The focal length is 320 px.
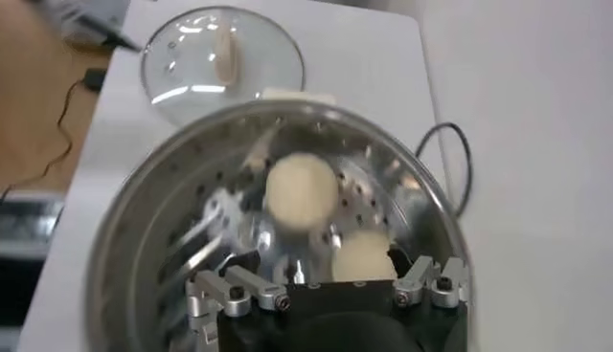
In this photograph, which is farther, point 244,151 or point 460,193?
point 460,193

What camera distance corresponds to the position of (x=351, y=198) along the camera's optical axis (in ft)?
1.134

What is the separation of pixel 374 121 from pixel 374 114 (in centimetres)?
1.4

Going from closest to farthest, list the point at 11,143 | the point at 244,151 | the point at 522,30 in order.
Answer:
the point at 244,151
the point at 522,30
the point at 11,143

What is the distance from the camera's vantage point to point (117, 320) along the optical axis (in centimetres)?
23.5

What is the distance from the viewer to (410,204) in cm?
31.5

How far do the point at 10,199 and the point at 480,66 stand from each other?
1.216 metres

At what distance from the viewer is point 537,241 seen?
0.372 metres

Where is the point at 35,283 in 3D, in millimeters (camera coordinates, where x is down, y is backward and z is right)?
(253, -777, -680)

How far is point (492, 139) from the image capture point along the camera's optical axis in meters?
0.458

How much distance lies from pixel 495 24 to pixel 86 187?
65.3 cm

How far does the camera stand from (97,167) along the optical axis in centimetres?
46.7

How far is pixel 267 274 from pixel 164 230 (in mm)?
106

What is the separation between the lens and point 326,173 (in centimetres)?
30.3

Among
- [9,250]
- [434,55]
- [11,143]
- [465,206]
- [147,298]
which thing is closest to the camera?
[147,298]

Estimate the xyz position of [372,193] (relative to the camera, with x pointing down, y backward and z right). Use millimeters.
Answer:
(13, -342, 68)

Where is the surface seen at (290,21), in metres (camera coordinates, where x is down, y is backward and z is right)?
(-0.322, -0.631, -0.037)

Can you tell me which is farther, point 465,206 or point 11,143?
point 11,143

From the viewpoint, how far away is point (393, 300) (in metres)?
0.153

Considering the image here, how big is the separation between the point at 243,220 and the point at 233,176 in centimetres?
4.8

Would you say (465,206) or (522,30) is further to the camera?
(465,206)

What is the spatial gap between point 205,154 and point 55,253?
287 millimetres

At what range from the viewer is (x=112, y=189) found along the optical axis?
45.9 centimetres
